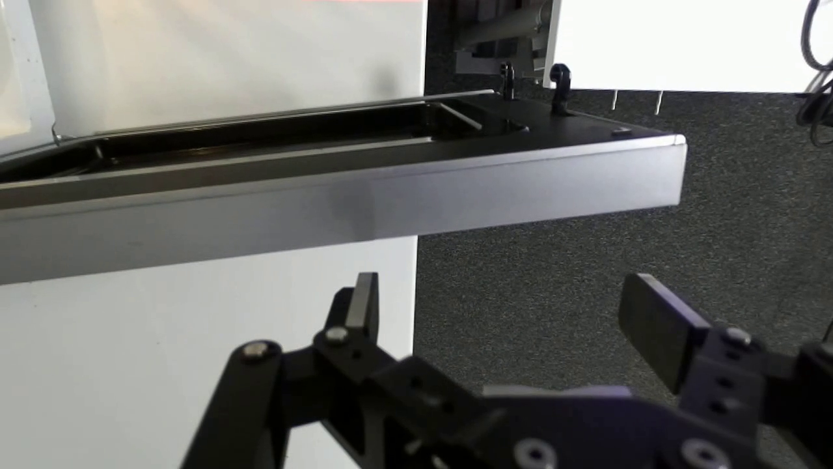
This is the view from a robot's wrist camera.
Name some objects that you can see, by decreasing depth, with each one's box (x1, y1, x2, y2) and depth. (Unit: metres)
black cable: [797, 0, 833, 147]; 0.588 m
white table: [546, 0, 833, 92]; 0.546 m
white table: [0, 0, 427, 469]; 0.470 m

